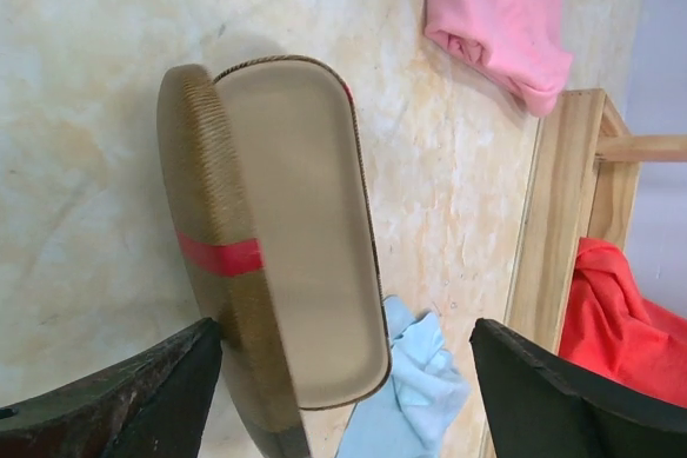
**Could you tell me how far to the left or right the light-blue cloth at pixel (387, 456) is from the fingers in centimeters? Tell me briefly.**
Something like 2.2 centimeters right.

**Measured only along the gripper's pointing direction, how far away from the fingertips is the light-blue cloth in centimeters? Tell me briefly.**
2.5 centimeters from the fingertips.

